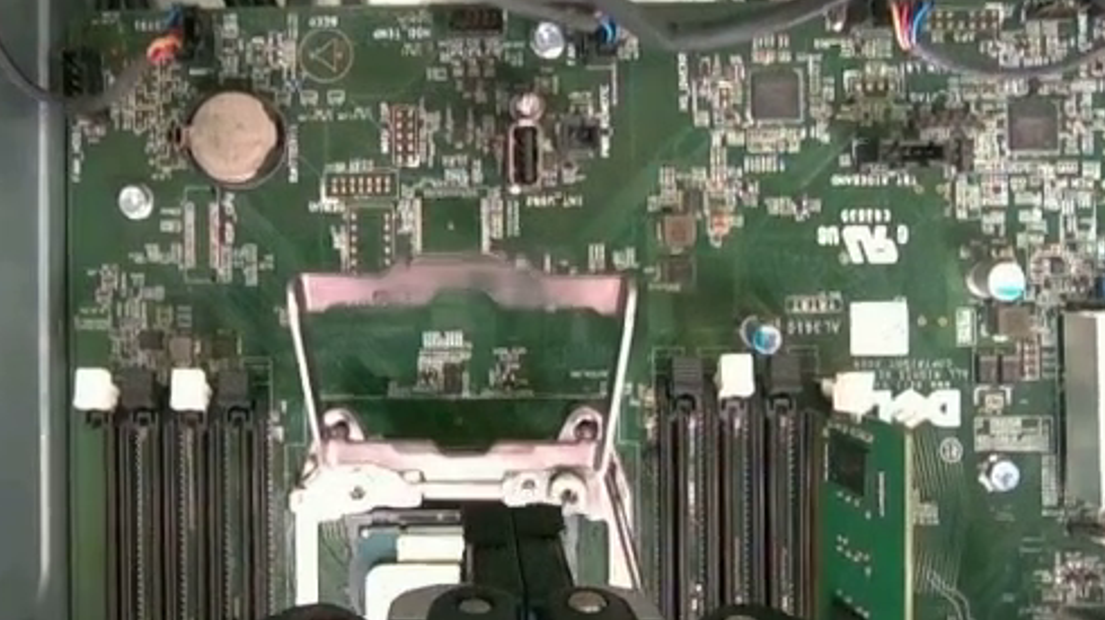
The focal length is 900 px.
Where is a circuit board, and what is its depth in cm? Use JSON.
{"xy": [819, 195], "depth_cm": 20.1}
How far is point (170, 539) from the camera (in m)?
0.201
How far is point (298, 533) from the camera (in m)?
0.200
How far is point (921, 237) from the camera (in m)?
0.200
